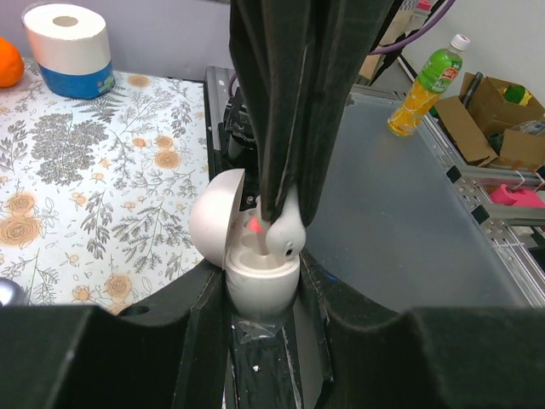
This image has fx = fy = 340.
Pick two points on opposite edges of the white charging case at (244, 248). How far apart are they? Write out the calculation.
True size ≈ 4.7 cm
Edge pixels: (206, 188), (285, 312)
Size in the image = √((285 - 206)² + (312 - 188)²) = 147 px
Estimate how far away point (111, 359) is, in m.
0.04
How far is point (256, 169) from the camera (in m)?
0.54
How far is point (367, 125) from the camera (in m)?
0.76
